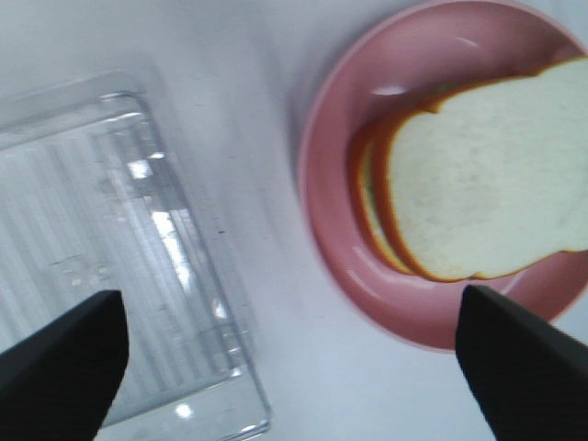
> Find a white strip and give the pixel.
No white strip in this image.
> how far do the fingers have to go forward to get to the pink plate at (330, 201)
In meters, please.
0.152
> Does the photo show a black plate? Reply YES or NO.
NO.
